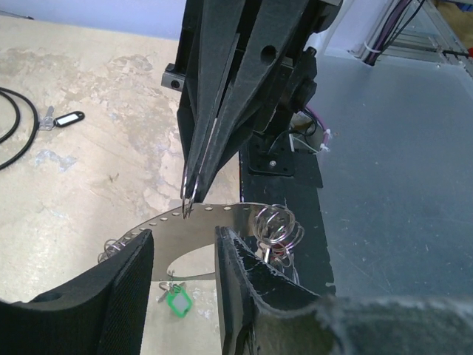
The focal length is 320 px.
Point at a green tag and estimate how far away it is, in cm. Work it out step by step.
Position in the image: (177, 299)
Opposite edges: (171, 291), (188, 311)
Size in pixels = √((188 − 171)² + (311 − 291)²) = 26 px
Physical size ≈ 2.9 cm
Distance from the camera = focal length × physical size / size in pixels = 320 × 2.9 / 26 = 35.7 cm
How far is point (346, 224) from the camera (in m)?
0.436
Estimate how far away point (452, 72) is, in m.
0.729
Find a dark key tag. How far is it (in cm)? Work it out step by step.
Position in the image: (72, 117)
Opposite edges: (55, 124), (83, 114)
Size in pixels = √((83 − 55)² + (124 − 114)²) = 30 px
Physical size ≈ 4.5 cm
Distance from the camera = focal length × physical size / size in pixels = 320 × 4.5 / 30 = 48.0 cm
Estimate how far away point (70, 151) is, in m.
0.454
